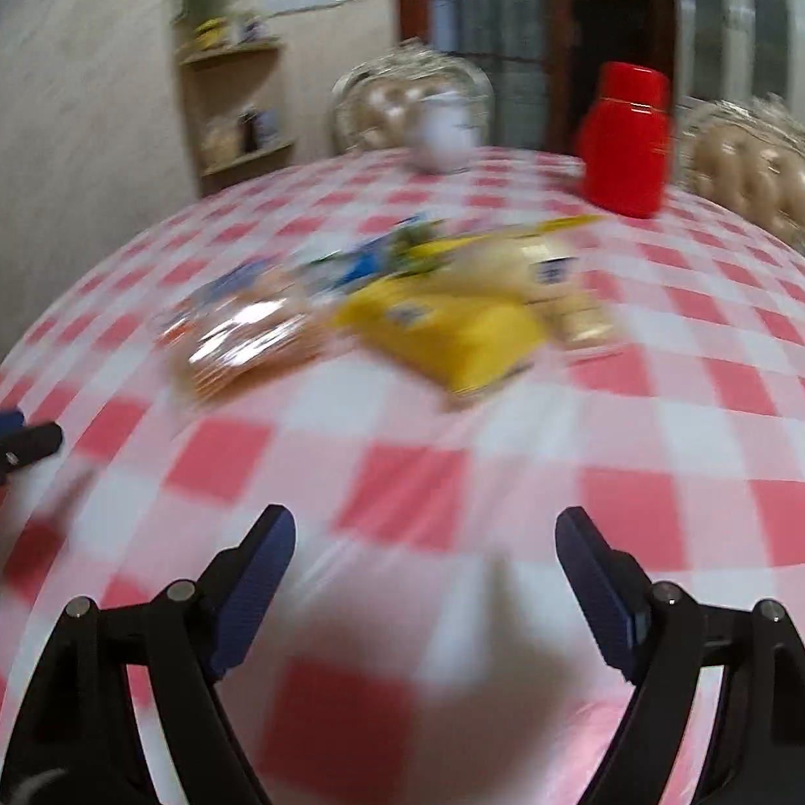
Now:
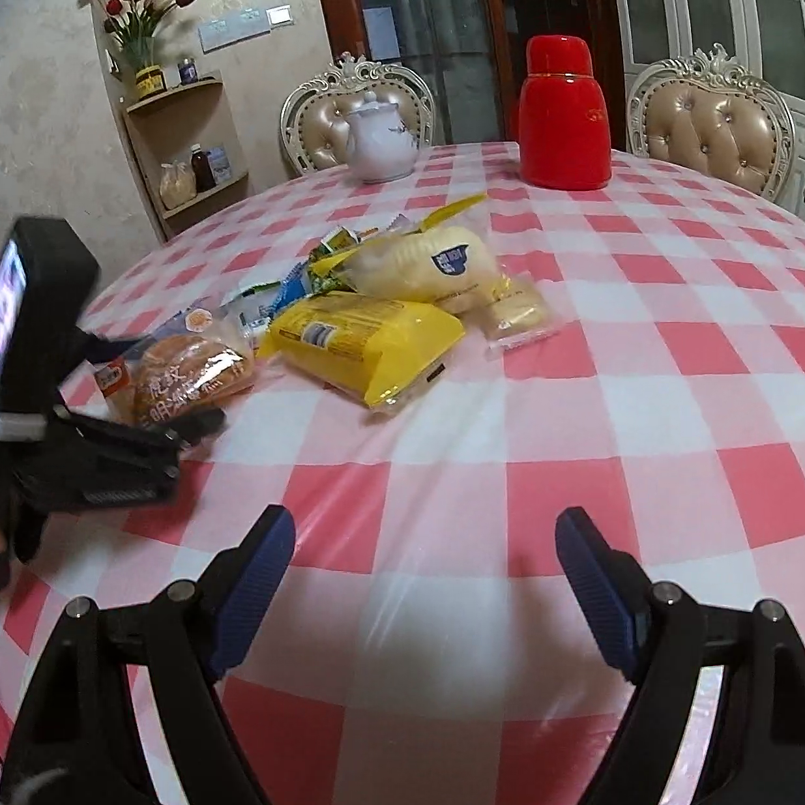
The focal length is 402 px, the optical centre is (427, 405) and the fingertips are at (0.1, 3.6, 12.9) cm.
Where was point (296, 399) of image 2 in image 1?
[369, 375]
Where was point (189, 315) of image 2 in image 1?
[267, 273]
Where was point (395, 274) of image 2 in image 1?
[488, 272]
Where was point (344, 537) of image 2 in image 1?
[423, 518]
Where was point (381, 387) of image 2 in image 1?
[469, 378]
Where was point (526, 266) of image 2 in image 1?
[590, 283]
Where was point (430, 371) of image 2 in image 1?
[512, 369]
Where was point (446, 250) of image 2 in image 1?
[550, 260]
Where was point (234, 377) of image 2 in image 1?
[301, 343]
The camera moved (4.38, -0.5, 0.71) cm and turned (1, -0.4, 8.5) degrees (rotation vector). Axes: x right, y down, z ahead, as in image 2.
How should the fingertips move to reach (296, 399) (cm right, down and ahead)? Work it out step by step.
In image 1: (369, 375)
Lens distortion: small
Corrected for the turn = (369, 375) rotated by (-1, 0.4, -8.5) degrees = (369, 391)
Disparity in x = 369 - 296 = 73 px
Pixels from centre = 369 - 427 = -58 px
Depth = (focal length * move right - pixels from centre * move ahead) / disparity = (402 * 4.38 - (-58) * 0.71) / 73 = (1760.76 - (-41.18)) / 73 = 1801.94 / 73 = 24.7 cm
Right of the camera ~ -8.3 cm
Down from the camera ~ -0.4 cm
Offset = (right, down, depth) - fingertips = (-8.3, -0.4, 24.7) - (0.1, 3.6, 12.9) = (-8.4, -4.0, 11.8) cm
If I closed now, would that point be between the fingertips? no
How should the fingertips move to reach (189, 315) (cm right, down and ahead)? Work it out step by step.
In image 1: (267, 273)
Lens distortion: too large to triangulate
Depth by eye ~ 21.8 cm
Right of the camera ~ -15.1 cm
Down from the camera ~ -5.7 cm
Offset = (right, down, depth) - fingertips = (-15.1, -5.7, 21.8) - (0.1, 3.6, 12.9) = (-15.2, -9.3, 8.9) cm
If I closed now, would that point be between the fingertips? no
